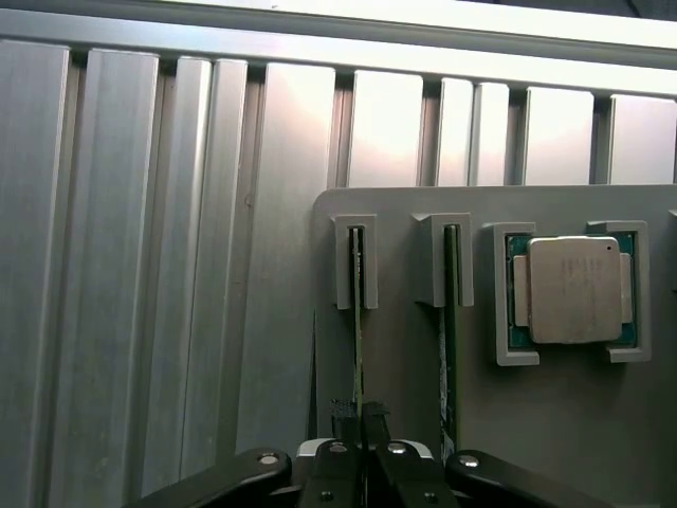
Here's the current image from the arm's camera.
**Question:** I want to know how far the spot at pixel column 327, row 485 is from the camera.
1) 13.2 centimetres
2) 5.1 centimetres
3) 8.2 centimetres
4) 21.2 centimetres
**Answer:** 3

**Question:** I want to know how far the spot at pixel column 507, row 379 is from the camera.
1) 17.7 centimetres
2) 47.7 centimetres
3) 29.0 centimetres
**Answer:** 1

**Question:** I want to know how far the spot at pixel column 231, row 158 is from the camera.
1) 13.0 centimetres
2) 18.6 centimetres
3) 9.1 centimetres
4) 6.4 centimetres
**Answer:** 2

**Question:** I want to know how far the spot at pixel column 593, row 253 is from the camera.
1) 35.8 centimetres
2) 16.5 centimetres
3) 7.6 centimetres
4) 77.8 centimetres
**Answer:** 2

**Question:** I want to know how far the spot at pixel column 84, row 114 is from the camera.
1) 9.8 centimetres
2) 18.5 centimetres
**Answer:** 2

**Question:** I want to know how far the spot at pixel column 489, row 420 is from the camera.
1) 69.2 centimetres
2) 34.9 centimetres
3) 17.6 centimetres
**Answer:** 3

